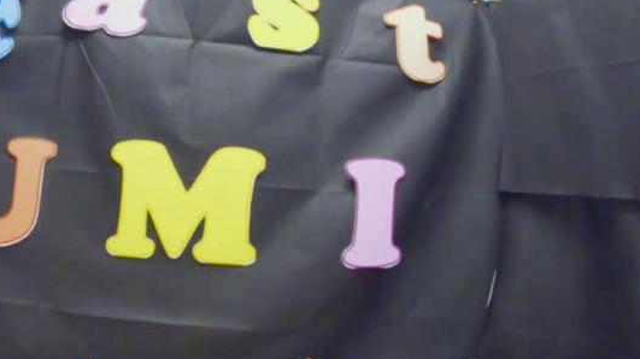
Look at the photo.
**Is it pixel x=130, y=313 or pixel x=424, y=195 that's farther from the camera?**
Of pixel x=130, y=313 and pixel x=424, y=195, the more remote from the camera is pixel x=424, y=195.

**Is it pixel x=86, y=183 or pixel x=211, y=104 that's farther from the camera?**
Of pixel x=86, y=183 and pixel x=211, y=104, the more remote from the camera is pixel x=211, y=104.

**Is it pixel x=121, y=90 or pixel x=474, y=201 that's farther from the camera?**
Of pixel x=121, y=90 and pixel x=474, y=201, the more remote from the camera is pixel x=474, y=201.

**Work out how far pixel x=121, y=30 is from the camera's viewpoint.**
The estimated depth of pixel x=121, y=30 from the camera is 32 inches.

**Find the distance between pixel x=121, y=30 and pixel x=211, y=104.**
Pixel x=121, y=30 and pixel x=211, y=104 are 13 inches apart.

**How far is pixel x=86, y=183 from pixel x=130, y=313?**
The estimated distance from pixel x=130, y=313 to pixel x=86, y=183 is 14 inches.

